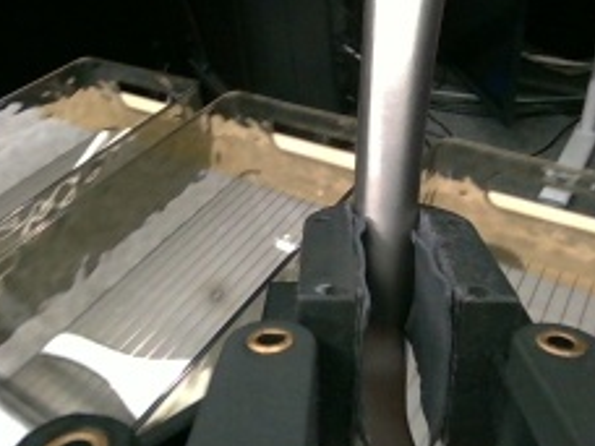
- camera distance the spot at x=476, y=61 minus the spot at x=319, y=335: 57.3 inches
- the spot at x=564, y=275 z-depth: 14.0 inches
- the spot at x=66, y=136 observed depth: 21.6 inches
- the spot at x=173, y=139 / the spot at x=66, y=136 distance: 6.3 inches
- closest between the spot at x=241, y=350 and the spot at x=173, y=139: the spot at x=241, y=350
